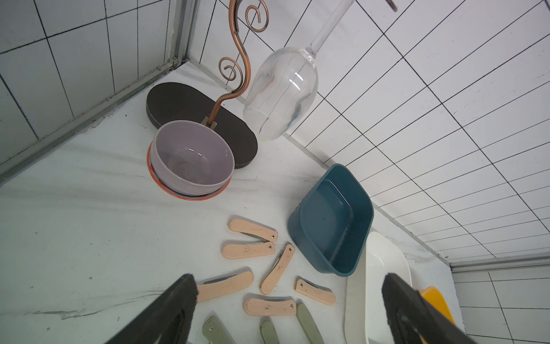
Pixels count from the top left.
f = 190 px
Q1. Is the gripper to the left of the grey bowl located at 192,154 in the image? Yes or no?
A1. no

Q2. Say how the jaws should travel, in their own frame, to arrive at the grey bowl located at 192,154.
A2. 15.3 cm to the left, 3.1 cm down, 23.6 cm forward

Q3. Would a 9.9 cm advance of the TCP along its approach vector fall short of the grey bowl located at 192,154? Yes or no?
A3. yes

